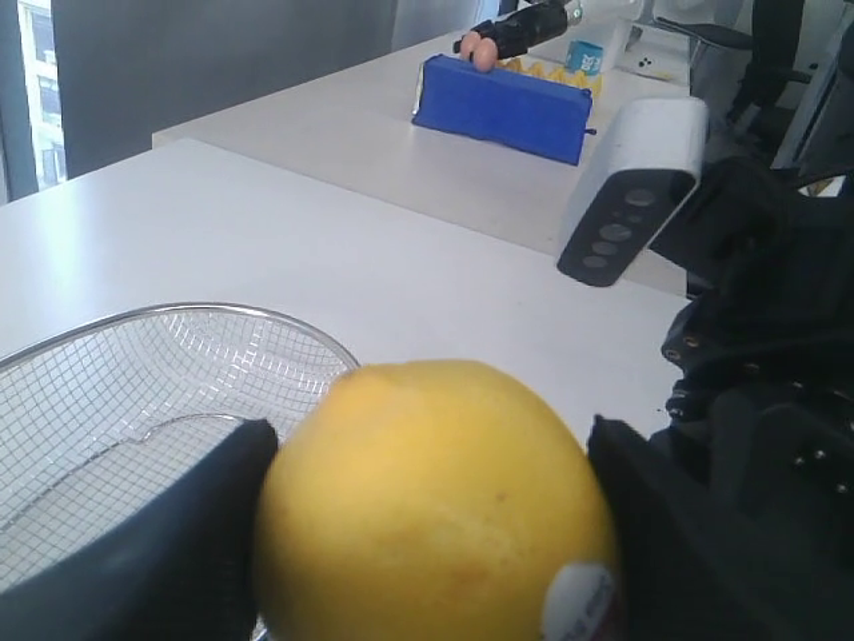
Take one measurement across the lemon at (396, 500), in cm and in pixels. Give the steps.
Actual size ≈ 5.1 cm
Endpoints: (260, 500), (603, 500)
Apparent size = 603 - 260 = 343 px
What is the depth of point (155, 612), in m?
0.066
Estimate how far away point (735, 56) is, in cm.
259.4
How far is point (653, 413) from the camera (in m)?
0.510
